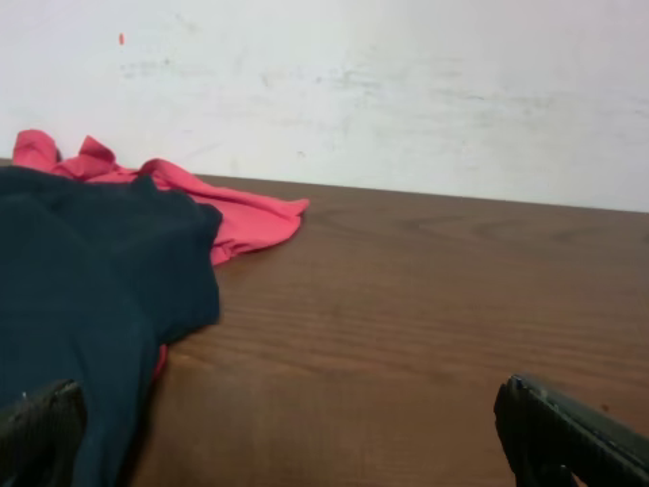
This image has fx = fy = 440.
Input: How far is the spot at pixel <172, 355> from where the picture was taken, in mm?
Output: Approximately 315 mm.
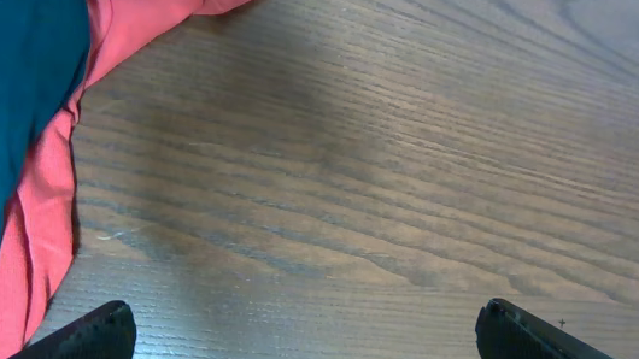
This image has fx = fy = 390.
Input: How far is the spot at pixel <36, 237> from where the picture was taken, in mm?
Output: Approximately 181 mm.
